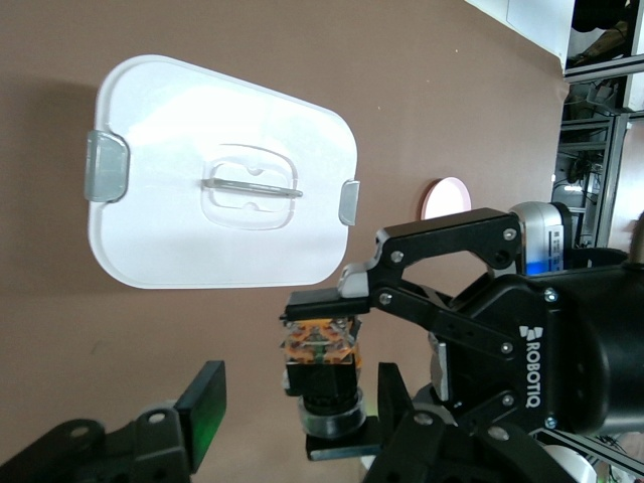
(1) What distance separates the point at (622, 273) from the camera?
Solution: 18.2 cm
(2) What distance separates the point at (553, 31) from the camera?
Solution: 114.8 cm
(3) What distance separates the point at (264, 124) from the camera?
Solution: 46.1 cm
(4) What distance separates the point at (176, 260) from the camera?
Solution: 42.1 cm
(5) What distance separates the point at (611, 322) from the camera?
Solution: 16.7 cm
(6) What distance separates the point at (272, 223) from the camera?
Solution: 49.0 cm
